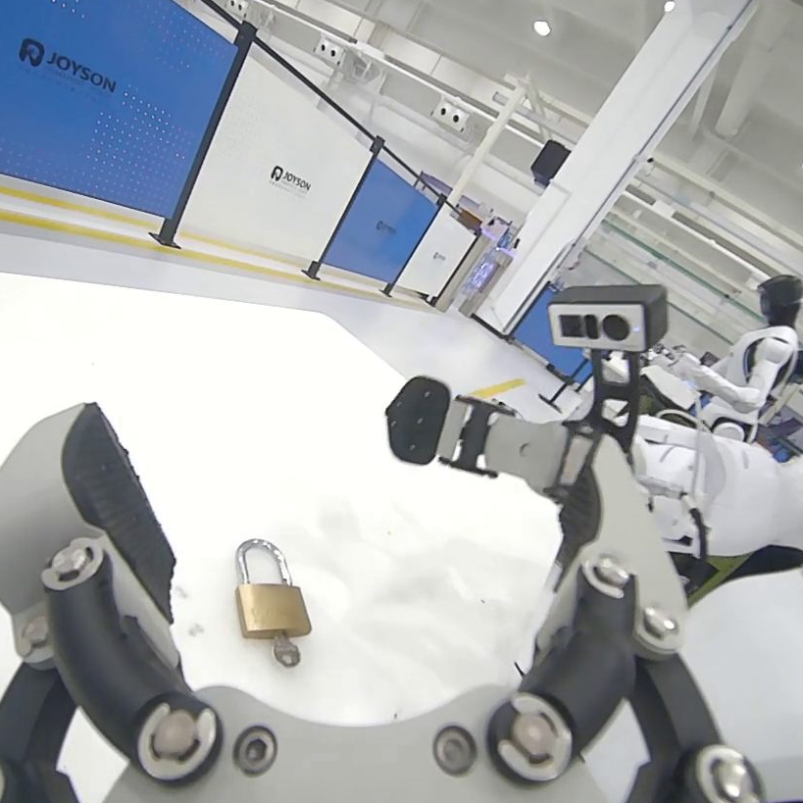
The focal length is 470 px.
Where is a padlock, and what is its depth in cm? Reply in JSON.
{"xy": [273, 604], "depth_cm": 30.8}
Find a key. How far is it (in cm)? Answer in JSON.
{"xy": [282, 651], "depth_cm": 29.1}
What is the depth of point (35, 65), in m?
1.670
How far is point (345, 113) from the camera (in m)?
3.057
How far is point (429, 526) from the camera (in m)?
0.514
